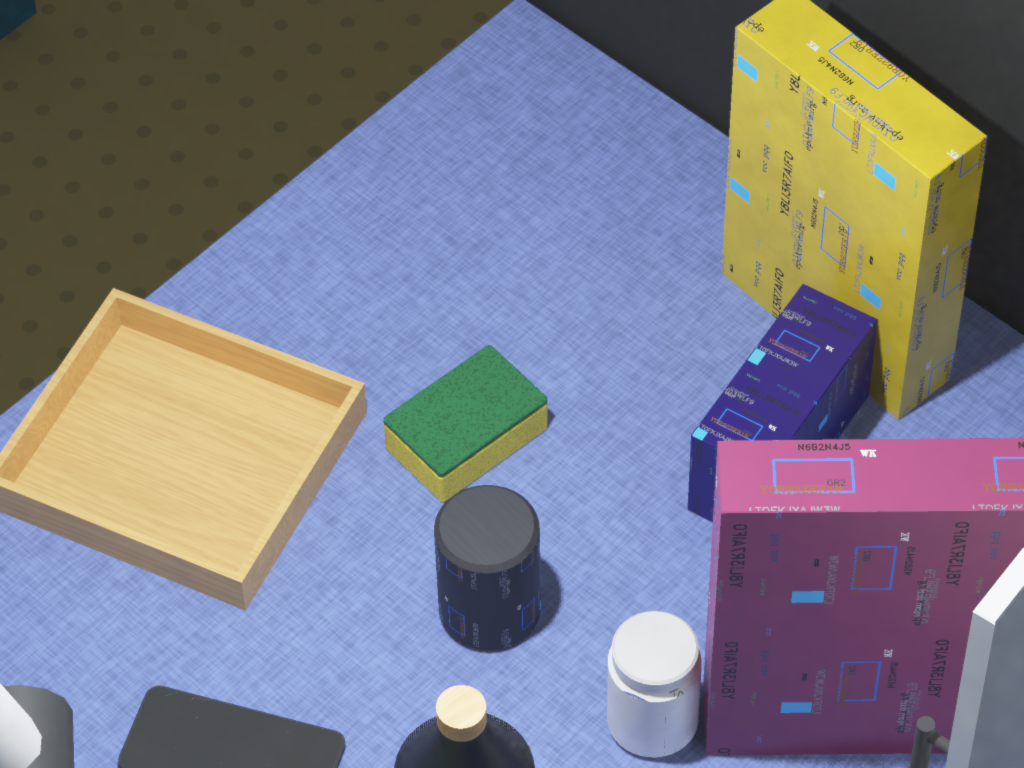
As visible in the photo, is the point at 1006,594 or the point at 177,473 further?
the point at 177,473

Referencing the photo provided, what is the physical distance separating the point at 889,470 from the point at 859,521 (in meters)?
0.04

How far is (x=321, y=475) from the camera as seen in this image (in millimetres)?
2492

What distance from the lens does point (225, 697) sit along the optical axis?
239.5 cm

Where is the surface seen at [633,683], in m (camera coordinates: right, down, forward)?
(0.083, 0.204, 2.288)

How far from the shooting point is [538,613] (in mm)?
2419

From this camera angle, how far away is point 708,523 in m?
2.48

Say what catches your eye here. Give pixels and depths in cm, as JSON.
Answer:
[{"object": "box", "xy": [850, 191], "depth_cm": 239.3}, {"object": "can", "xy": [488, 567], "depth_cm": 232.8}]

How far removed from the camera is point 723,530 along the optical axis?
2.13 m

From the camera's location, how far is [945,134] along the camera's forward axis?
232.5 centimetres

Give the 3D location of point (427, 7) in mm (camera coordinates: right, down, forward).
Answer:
(-99, -439, 3926)

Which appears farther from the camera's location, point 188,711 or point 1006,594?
point 188,711

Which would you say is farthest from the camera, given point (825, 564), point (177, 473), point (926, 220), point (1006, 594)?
point (177, 473)

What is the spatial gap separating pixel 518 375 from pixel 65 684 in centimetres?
40.6

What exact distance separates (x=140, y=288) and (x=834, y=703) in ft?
5.09

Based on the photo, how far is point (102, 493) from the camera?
98.32 inches

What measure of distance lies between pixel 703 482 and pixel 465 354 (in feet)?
0.78

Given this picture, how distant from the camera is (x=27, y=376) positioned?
3.62 metres
